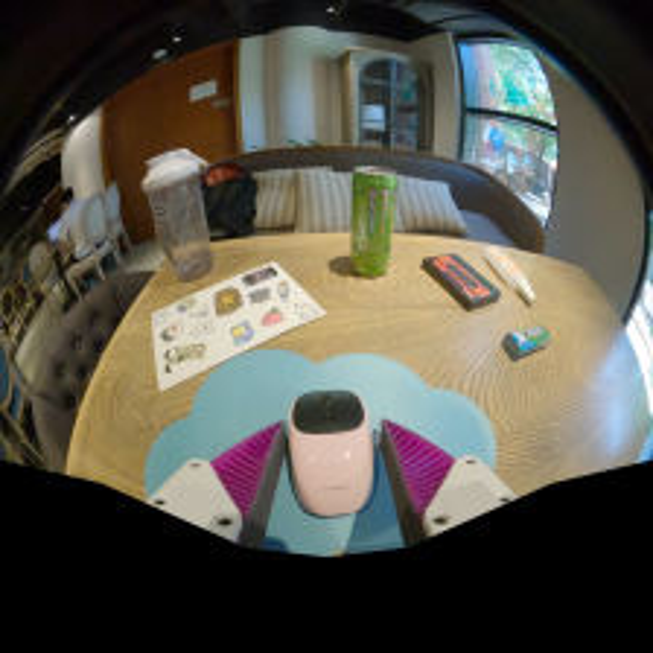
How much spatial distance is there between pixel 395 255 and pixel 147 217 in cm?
332.0

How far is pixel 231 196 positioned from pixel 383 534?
4.190ft

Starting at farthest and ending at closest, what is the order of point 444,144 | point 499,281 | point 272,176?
point 444,144
point 272,176
point 499,281

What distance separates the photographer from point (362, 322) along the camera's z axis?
0.297 meters

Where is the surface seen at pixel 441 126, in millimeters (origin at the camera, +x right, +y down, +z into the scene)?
(1069, -1855, 1618)

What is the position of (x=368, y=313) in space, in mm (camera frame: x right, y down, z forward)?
(51, -15, 308)

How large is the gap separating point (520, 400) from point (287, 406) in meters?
0.245

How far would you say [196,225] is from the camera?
0.331 meters

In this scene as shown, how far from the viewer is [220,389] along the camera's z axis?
23.2 cm

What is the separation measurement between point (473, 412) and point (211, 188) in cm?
142.9

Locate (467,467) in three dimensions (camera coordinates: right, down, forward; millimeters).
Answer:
(62, 62, 86)

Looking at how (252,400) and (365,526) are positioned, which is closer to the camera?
(365,526)

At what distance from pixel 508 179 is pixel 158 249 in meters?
3.514

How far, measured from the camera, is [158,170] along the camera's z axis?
23.9cm

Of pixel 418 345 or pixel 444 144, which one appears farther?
pixel 444 144

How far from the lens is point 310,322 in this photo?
0.299 metres

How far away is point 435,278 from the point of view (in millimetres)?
356

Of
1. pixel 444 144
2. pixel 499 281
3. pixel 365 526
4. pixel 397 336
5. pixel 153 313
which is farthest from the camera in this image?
pixel 444 144

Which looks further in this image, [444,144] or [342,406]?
[444,144]

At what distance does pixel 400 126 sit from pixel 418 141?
25.7cm

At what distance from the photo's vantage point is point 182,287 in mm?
367

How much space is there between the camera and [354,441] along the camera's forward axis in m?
0.157

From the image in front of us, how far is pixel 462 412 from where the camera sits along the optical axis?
203mm
